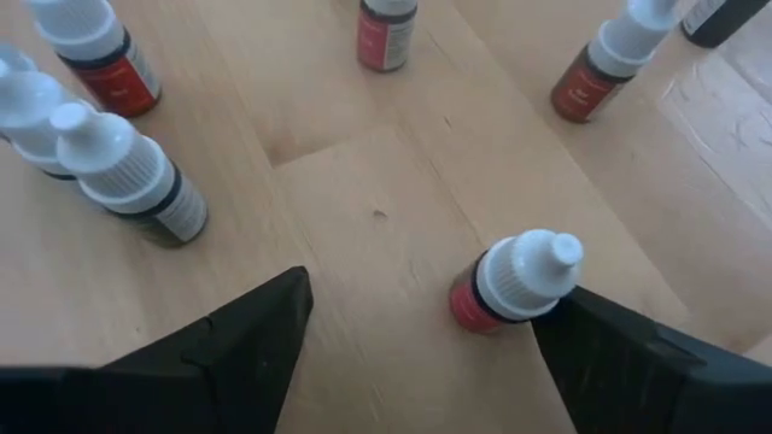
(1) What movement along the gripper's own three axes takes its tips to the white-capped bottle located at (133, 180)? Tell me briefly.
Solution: Approximately 6.1 cm left, 3.5 cm up and 2.0 cm back.
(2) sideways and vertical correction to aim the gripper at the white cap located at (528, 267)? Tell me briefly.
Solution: Roughly 1.6 cm right and 2.2 cm up.
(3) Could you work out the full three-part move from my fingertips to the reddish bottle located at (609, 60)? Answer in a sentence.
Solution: Shift 5.4 cm right, 5.8 cm up and 2.5 cm forward.
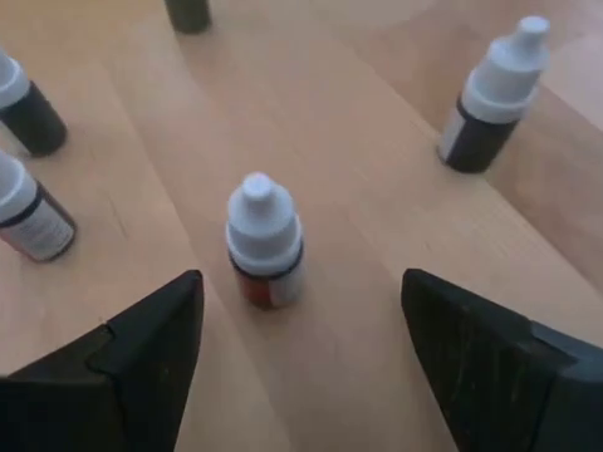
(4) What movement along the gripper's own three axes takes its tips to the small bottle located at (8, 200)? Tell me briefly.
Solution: Approximately 7.6 cm left, 2.5 cm up and 0.2 cm forward.
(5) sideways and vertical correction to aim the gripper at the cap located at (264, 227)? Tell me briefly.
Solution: Roughly 1.1 cm left and 2.6 cm up.
